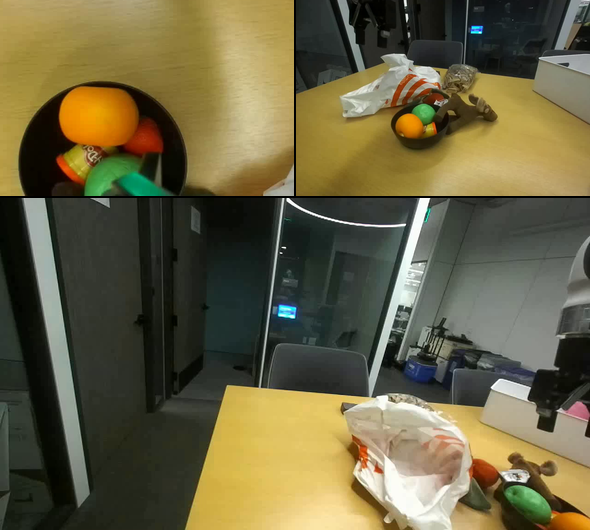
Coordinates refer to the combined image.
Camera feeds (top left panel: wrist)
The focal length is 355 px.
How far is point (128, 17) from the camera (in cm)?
41.7
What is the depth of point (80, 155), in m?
0.384
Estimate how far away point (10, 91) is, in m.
0.422
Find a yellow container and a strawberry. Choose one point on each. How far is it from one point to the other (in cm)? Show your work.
Yellow container: pixel (84, 158), depth ≈ 38.3 cm
Strawberry: pixel (145, 137), depth ≈ 39.1 cm
Offset across the image ≈ 6.9 cm
Depth offset = 39.1 - 38.3 = 0.8 cm
Distance = √(offset across the image² + depth offset²) = √(6.9² + 0.8²) = 6.9 cm
